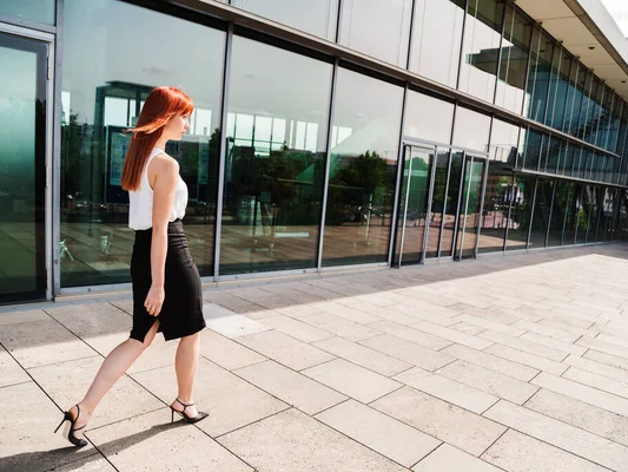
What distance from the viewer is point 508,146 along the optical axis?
37.9 ft

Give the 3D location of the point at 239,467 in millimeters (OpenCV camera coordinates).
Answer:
(-379, 1181, 2400)

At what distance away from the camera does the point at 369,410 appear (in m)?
3.18

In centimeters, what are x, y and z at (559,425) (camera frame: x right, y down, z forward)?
(168, 130, 326)

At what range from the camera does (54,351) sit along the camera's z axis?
359 cm

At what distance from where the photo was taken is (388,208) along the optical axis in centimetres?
861

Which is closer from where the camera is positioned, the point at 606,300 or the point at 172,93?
the point at 172,93

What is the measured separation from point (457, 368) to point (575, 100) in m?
14.3

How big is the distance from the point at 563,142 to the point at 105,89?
1391 centimetres

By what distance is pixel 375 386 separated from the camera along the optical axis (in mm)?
3568

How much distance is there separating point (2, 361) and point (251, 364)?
1.76 m

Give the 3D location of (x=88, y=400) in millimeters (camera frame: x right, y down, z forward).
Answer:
(-1150, 840, 2395)

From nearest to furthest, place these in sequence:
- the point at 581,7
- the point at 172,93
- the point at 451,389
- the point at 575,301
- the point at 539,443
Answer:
the point at 172,93 → the point at 539,443 → the point at 451,389 → the point at 575,301 → the point at 581,7

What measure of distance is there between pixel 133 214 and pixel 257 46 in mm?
4423

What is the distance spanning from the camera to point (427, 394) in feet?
11.6

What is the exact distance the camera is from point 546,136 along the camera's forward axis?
13.4m

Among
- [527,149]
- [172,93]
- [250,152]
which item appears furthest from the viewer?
[527,149]

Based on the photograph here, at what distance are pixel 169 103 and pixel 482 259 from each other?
10397 mm

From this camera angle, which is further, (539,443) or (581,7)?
(581,7)

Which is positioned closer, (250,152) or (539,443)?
(539,443)

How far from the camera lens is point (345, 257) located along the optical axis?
808 cm

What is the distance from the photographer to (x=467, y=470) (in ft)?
8.52

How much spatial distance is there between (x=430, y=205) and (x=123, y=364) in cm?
788
